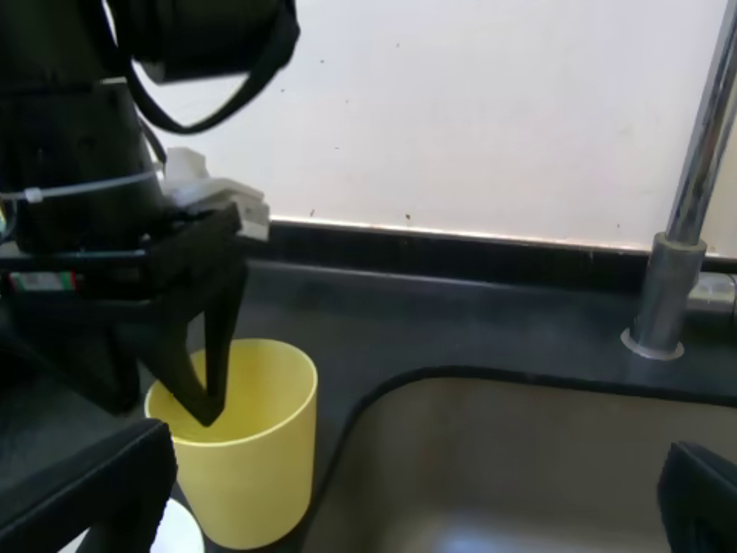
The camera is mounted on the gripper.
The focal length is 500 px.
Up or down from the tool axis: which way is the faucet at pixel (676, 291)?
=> down
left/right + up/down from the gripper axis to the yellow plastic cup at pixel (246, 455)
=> 7.4 cm left, 8.8 cm down
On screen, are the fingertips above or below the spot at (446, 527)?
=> above
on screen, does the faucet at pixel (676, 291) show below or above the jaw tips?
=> above
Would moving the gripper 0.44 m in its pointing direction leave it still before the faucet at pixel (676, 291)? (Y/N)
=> N
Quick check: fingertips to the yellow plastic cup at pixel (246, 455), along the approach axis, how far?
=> 8.0 cm
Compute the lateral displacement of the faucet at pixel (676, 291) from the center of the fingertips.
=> 18.7 cm right
